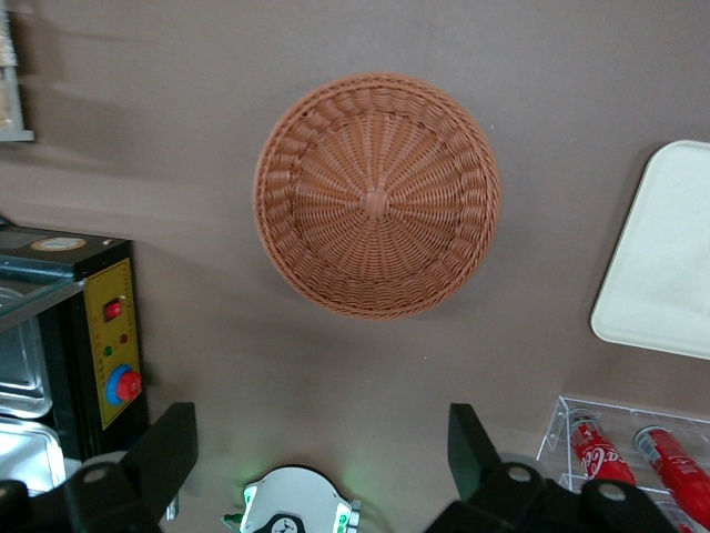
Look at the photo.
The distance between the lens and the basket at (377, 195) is 54.9 cm.
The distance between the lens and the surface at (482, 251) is 51.5 cm.
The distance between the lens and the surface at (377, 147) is 53.2 cm.
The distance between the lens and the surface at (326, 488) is 70.3 cm.
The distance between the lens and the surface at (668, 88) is 48.7 cm.
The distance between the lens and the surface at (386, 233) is 56.3 cm.
